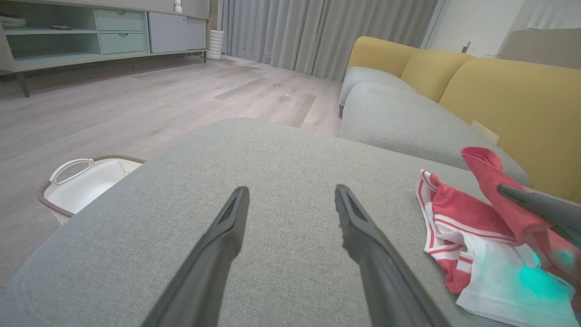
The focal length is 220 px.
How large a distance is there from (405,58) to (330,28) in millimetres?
1379

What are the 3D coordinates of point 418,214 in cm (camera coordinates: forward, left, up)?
(29.3, -17.1, -5.5)

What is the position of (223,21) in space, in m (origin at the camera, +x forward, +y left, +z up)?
(3.511, 1.083, 2.457)

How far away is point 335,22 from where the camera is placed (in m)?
3.229

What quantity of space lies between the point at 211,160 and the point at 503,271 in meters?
0.375

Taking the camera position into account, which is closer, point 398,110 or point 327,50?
point 398,110

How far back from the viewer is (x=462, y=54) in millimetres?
1507

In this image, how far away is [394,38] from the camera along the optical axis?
10.443 feet

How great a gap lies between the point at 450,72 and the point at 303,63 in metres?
2.527

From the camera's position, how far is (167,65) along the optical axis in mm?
2330

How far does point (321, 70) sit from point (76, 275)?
153.58 inches

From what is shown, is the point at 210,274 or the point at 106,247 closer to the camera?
the point at 210,274

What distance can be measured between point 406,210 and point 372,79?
5.635 feet

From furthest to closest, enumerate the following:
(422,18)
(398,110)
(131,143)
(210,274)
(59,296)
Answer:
(422,18)
(131,143)
(398,110)
(59,296)
(210,274)

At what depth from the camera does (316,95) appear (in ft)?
8.042

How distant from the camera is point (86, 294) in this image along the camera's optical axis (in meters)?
0.169

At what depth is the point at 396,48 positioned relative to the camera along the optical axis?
97.98 inches

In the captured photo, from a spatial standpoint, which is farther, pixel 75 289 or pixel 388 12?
pixel 388 12

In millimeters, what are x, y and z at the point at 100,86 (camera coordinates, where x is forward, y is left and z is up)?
(1491, 1320, 608)

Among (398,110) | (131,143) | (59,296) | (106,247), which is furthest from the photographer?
(131,143)

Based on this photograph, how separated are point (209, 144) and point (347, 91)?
1.642 meters

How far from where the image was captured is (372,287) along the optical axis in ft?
0.223

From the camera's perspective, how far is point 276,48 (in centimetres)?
355.5
